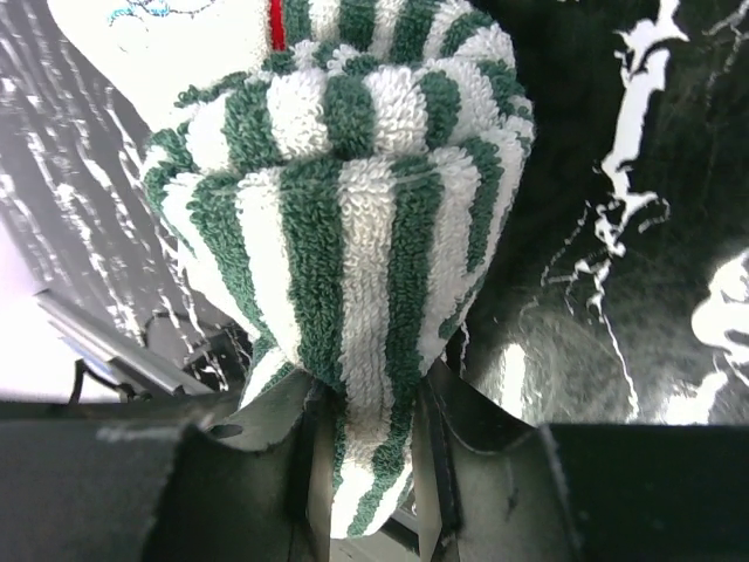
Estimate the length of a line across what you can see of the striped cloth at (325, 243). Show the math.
True size ≈ 6.9 cm
Endpoints: (142, 178), (474, 296)
Size in pixels = sqrt((474 - 142)^2 + (296 - 178)^2) = 352 px
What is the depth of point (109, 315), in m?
0.445
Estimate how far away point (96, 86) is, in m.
0.249
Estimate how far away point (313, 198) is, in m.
0.072
